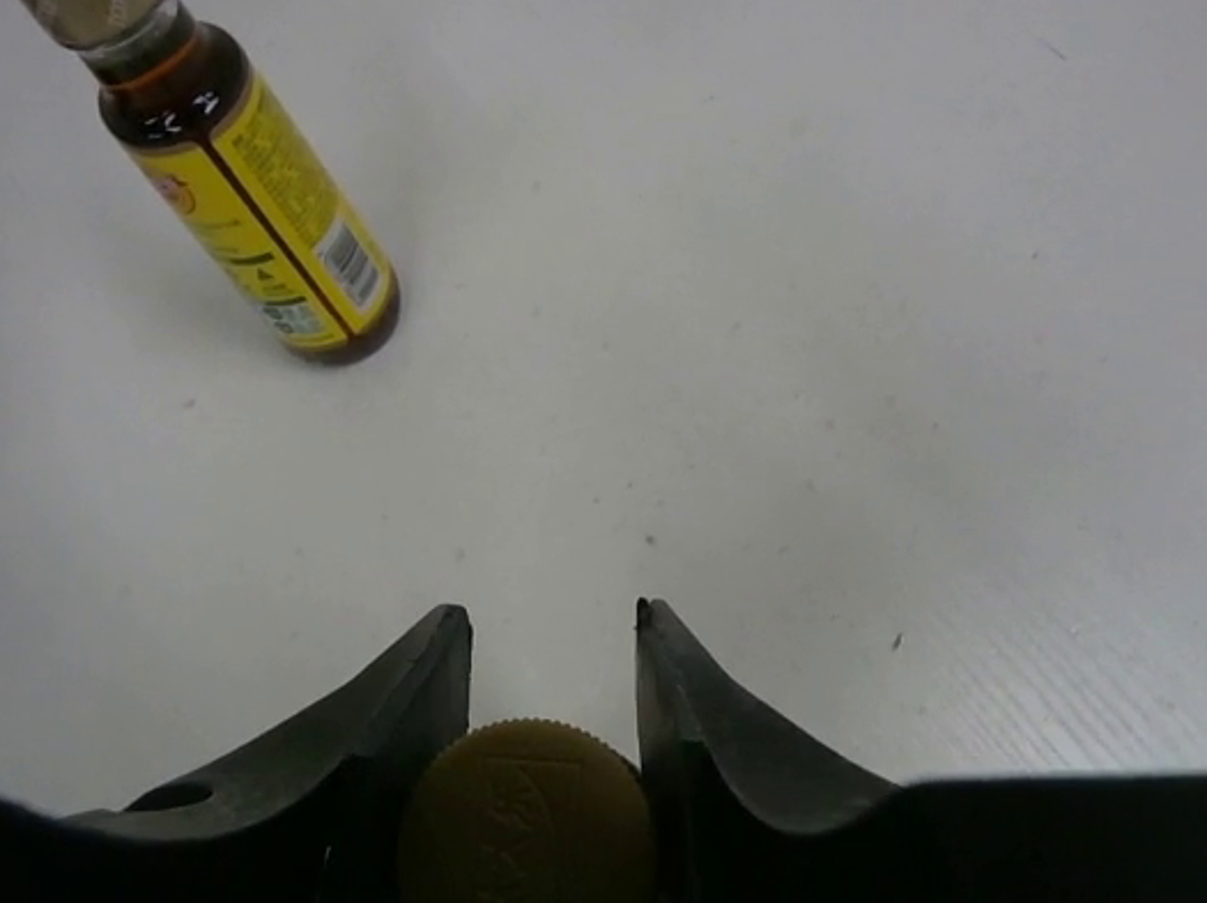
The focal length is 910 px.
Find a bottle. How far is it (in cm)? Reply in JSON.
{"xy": [191, 109], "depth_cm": 20.3}
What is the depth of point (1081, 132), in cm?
28.6
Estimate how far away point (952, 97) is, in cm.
29.8
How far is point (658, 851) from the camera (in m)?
0.07
